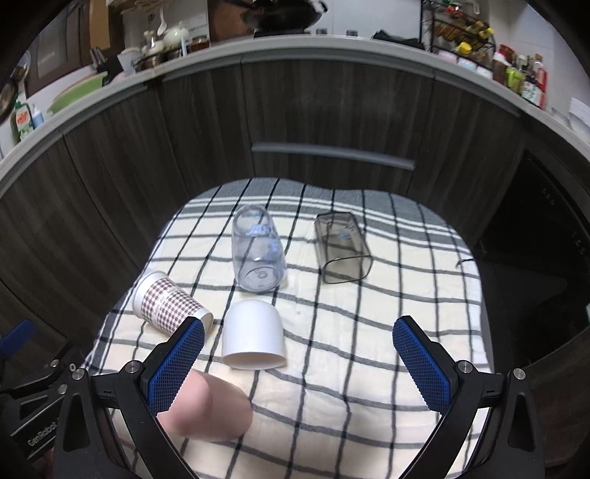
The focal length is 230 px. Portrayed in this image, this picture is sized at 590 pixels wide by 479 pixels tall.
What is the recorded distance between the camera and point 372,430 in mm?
183

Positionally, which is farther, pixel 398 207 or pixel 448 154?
pixel 448 154

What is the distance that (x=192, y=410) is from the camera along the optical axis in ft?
0.39

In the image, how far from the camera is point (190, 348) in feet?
0.30

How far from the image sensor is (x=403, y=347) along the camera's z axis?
9.5 cm

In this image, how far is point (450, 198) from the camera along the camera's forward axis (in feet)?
2.36

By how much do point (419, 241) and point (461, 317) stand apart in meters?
0.15

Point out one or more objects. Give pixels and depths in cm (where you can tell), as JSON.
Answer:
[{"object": "grey handle", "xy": [332, 155], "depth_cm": 72.2}, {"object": "pink cup", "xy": [207, 405], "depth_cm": 12.2}, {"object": "smoky grey tumbler", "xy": [343, 247], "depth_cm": 28.4}, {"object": "plain white cup", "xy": [254, 339], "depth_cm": 19.8}, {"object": "houndstooth paper cup", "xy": [170, 304], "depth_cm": 22.6}, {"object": "clear plastic jar", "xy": [258, 251]}]

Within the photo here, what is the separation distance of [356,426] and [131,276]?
35.41 inches

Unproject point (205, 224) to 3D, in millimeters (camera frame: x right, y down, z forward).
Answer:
(-174, -55, 397)

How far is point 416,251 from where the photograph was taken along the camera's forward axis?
34.6 cm

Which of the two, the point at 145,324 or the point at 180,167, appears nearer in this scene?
the point at 145,324

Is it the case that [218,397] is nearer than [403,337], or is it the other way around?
[403,337]

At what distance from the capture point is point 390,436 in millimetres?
175

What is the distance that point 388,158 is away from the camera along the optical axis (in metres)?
0.68

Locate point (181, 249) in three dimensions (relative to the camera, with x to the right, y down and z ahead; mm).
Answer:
(-201, -7, 357)

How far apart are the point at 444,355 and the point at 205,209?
0.45m

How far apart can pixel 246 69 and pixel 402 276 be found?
28.48 inches
